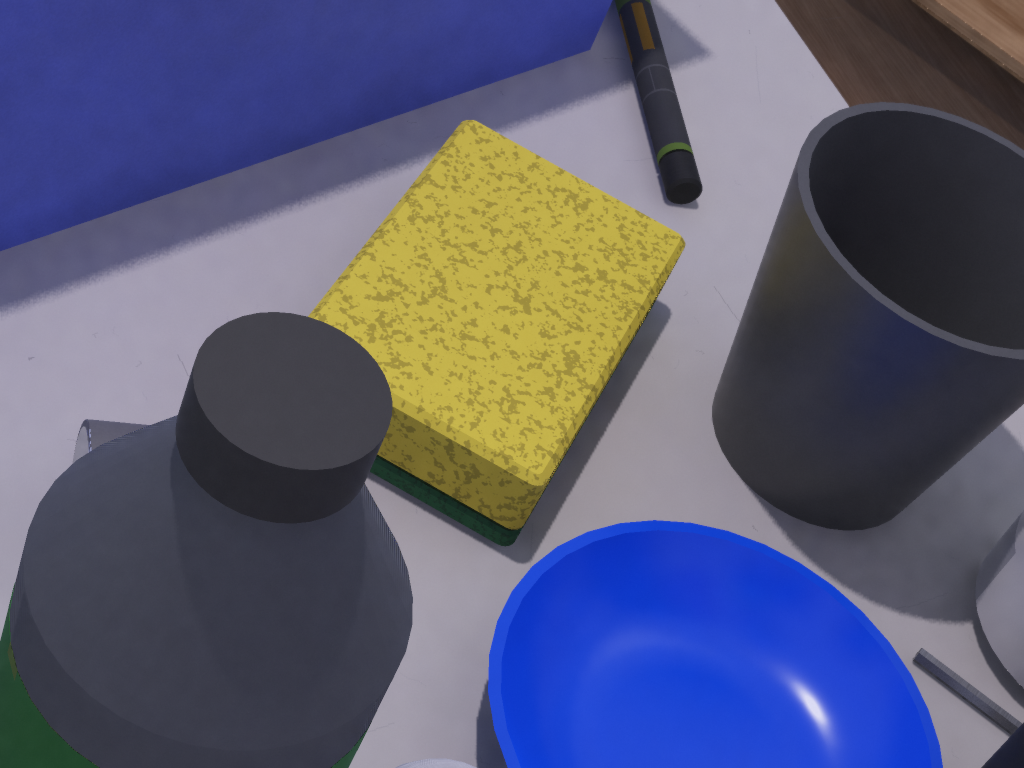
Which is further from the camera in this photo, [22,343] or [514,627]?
[22,343]

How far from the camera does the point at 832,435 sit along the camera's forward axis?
514mm

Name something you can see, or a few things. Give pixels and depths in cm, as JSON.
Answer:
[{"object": "bottle", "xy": [216, 573], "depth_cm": 30.6}, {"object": "sponge", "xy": [496, 322], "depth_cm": 51.6}]

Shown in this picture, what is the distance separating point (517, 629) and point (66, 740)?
160mm

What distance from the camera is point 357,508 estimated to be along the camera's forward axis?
31.8 cm

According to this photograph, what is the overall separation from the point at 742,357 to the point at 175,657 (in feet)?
0.833

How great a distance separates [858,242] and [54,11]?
0.223 meters

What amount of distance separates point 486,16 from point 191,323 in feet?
0.447

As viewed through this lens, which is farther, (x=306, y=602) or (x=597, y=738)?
(x=597, y=738)

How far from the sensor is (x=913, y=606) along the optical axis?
537 millimetres

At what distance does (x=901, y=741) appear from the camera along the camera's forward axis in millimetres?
486

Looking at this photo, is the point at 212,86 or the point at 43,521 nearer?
the point at 43,521

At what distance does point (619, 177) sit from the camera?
0.613m

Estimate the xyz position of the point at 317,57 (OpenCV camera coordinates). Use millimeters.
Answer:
(-52, -87, 548)

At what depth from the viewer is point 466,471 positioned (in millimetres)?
493

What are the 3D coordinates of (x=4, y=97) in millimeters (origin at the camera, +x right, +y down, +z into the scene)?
(-117, -66, 473)

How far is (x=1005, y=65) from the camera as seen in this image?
2.011 meters

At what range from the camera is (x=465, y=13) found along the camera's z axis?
582 mm
